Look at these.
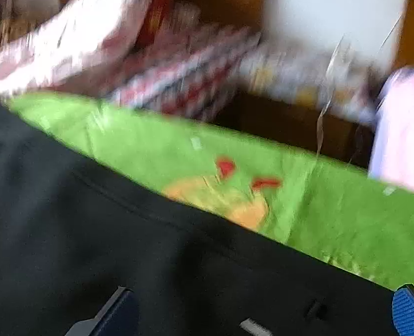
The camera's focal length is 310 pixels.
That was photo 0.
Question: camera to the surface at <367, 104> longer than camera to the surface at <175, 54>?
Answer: No

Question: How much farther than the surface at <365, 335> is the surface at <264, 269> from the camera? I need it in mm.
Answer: 52 millimeters

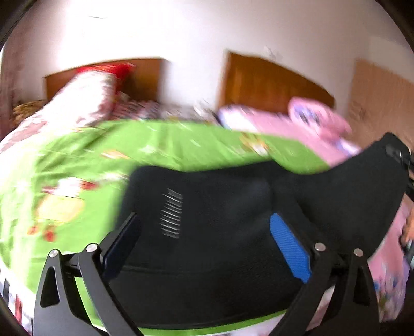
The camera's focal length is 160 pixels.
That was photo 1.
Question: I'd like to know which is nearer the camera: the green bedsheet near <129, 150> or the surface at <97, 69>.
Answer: The green bedsheet near <129, 150>

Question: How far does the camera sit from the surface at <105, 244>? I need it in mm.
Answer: 68 millimeters

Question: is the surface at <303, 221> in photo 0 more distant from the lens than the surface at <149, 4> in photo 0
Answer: No

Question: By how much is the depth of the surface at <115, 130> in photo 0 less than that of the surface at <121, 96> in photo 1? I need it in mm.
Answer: 782 millimeters

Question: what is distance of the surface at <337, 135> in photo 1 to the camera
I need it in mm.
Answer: 1217 millimeters

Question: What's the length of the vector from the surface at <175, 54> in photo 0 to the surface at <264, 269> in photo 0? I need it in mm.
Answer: 1072 millimeters

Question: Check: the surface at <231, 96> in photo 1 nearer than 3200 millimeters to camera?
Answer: Yes

